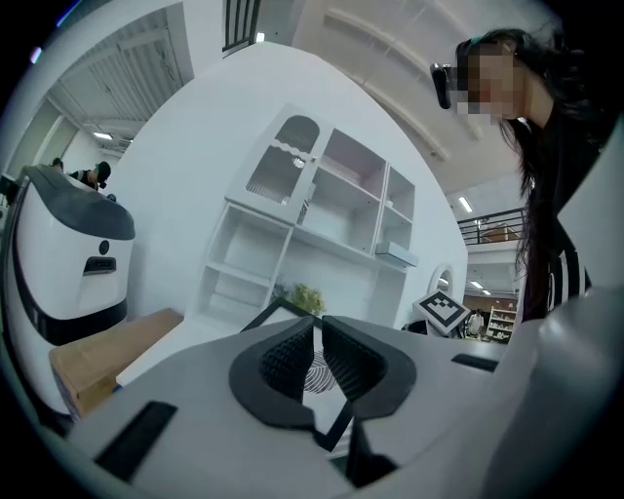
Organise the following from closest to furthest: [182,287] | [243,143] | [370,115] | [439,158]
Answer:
[182,287]
[243,143]
[370,115]
[439,158]

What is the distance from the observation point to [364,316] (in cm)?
95.9

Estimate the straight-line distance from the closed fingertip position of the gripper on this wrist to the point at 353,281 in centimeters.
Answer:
90.2

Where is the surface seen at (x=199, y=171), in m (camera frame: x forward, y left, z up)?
(0.731, 0.716, 0.481)

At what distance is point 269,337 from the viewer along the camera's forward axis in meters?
0.076

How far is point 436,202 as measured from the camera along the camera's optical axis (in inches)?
54.88

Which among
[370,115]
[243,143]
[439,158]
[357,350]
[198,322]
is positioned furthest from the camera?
[439,158]

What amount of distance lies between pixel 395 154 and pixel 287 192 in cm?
134.4

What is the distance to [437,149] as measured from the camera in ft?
10.870

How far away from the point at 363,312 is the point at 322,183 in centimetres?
88.9

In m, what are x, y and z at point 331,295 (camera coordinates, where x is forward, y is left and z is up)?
(0.894, -0.112, -0.306)

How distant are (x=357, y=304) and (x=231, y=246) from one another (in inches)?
34.32

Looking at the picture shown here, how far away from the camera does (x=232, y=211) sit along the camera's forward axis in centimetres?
58.6

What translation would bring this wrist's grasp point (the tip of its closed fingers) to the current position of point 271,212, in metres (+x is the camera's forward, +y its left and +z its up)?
(0.455, 0.173, 0.190)

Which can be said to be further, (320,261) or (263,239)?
(320,261)

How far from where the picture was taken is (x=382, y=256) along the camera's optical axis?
28.03 inches

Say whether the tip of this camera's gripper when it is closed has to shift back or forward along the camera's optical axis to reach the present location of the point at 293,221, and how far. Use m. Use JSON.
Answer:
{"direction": "forward", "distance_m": 0.482}

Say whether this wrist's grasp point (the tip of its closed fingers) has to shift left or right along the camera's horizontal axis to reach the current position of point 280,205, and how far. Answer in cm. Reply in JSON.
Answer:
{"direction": "left", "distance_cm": 14.1}

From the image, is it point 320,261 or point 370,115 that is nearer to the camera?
point 320,261

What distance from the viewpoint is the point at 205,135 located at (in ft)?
2.441

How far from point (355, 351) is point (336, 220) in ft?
2.990

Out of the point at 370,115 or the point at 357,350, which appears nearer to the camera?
the point at 357,350

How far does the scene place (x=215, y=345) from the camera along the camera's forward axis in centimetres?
6.3

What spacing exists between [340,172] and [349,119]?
681 millimetres

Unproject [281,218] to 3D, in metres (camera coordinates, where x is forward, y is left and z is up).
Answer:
(0.577, 0.127, 0.114)

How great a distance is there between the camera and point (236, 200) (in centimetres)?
52.5

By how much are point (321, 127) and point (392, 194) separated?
73.9 cm
